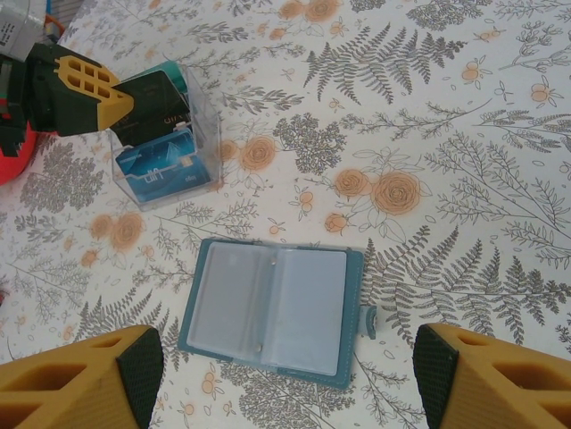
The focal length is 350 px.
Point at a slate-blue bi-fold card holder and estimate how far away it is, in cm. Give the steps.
Position in the image: (274, 307)
Edge pixels: (262, 367), (290, 247)
Apparent size = √((290 - 262)² + (367 - 247)²) = 123 px
Real size ≈ 10.0 cm
Depth = focal length × real size / apparent size = 350 × 10.0 / 123 = 28.5 cm
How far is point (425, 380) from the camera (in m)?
0.088
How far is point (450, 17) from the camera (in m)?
0.341
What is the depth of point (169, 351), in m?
0.323
